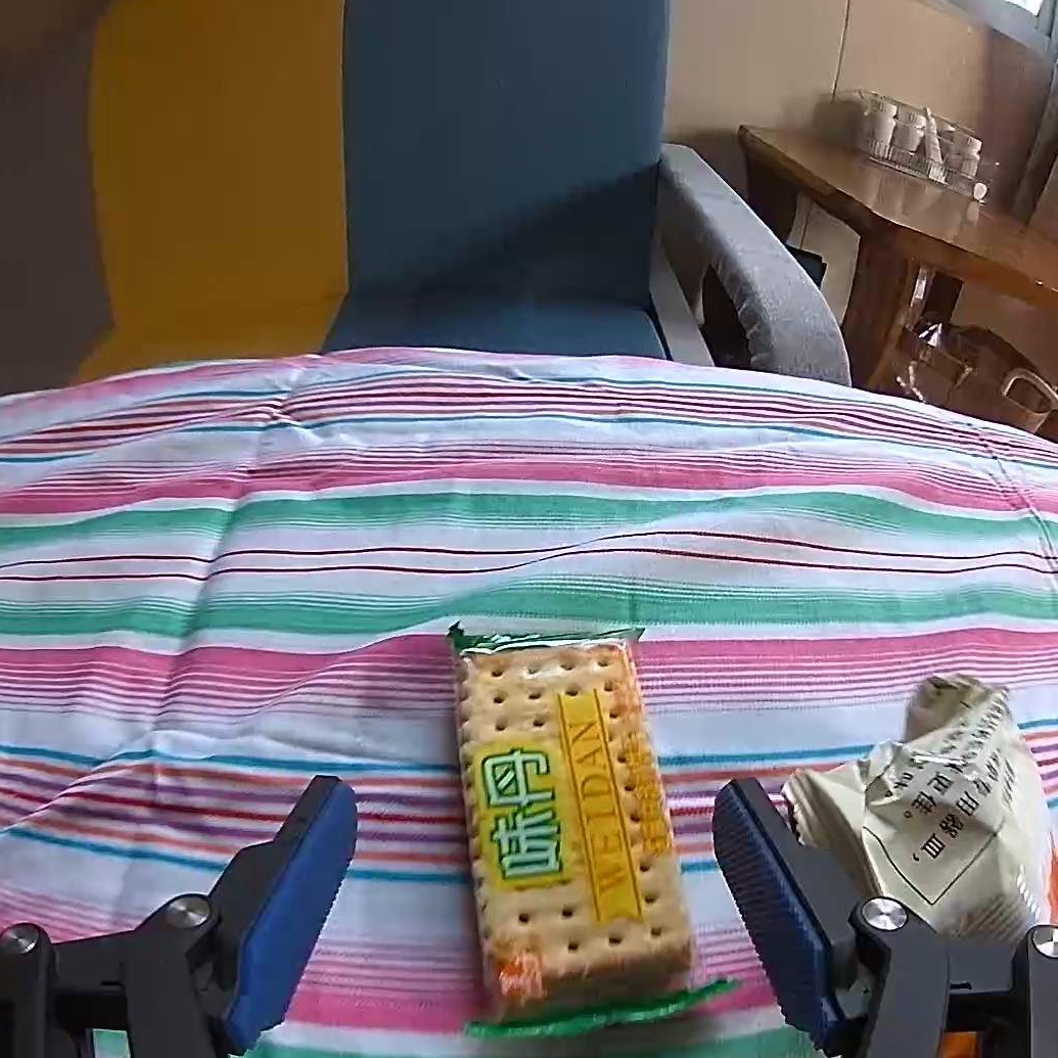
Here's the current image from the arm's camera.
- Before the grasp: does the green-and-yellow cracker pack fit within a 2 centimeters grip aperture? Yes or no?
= No
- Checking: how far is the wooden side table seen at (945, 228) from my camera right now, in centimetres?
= 47.6
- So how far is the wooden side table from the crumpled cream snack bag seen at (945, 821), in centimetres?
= 70.3
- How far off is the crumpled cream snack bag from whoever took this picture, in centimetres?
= 9.9
